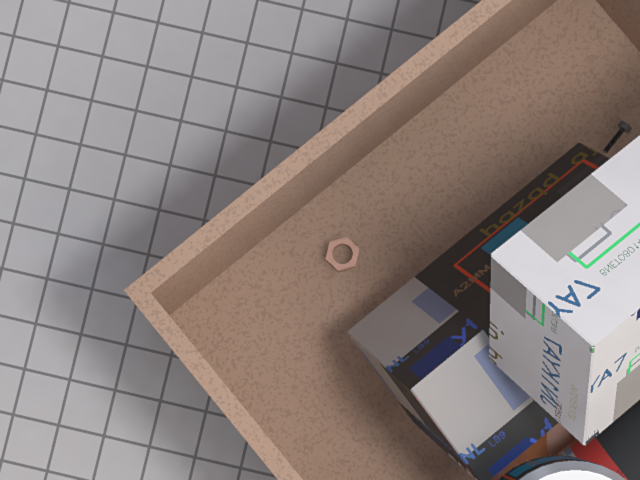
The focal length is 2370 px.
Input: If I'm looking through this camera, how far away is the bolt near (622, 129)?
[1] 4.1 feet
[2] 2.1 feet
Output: [1]
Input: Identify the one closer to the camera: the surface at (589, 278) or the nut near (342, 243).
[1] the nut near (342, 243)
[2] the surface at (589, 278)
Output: [2]
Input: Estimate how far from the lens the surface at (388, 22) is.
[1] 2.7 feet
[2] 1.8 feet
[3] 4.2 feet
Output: [3]
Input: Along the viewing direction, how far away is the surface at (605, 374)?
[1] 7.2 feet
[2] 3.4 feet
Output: [2]
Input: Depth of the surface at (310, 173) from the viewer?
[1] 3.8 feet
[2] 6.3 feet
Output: [1]
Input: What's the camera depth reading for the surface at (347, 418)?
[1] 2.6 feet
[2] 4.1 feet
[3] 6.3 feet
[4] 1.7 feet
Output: [2]
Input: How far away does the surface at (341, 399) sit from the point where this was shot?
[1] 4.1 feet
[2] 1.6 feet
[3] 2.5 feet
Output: [1]
